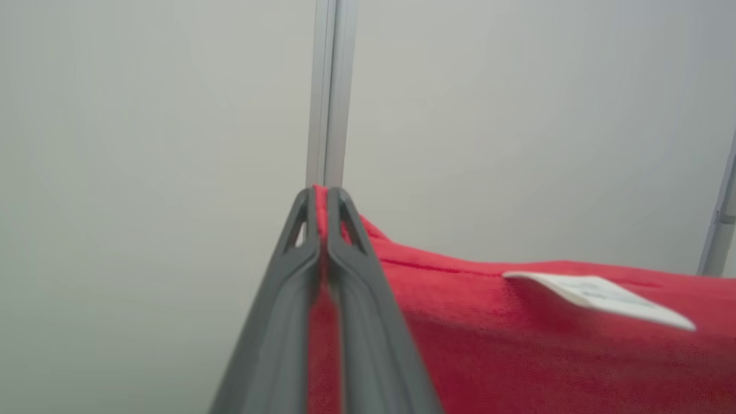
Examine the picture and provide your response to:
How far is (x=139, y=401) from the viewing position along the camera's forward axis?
1.977 feet

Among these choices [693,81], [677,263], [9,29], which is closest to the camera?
[9,29]

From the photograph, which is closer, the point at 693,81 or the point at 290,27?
the point at 290,27

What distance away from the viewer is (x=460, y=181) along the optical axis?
70.8cm

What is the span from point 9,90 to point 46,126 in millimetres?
64

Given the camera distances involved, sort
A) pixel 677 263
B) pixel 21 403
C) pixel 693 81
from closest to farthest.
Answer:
pixel 21 403 → pixel 693 81 → pixel 677 263

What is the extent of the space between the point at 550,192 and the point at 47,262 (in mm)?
905

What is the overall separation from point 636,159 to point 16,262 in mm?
1170

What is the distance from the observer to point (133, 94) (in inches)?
18.52

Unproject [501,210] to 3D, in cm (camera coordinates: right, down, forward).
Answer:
(26.5, 0.5, 75.6)

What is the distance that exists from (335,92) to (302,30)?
0.352 feet

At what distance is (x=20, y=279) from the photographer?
0.486 meters

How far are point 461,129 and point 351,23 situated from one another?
278 millimetres

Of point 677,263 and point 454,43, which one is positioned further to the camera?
point 677,263

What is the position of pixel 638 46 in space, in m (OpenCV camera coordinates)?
(0.551, -0.328, 0.744)

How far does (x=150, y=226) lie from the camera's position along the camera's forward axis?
0.528 meters

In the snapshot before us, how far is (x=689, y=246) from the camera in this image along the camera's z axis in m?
0.957

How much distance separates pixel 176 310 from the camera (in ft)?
1.900

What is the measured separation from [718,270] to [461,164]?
32.39 inches

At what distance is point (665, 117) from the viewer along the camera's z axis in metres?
0.820

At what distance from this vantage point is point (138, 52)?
0.457 metres

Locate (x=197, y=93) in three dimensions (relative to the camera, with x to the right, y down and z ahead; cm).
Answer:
(-25.2, -16.8, 49.9)

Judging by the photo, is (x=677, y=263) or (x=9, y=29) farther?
(x=677, y=263)
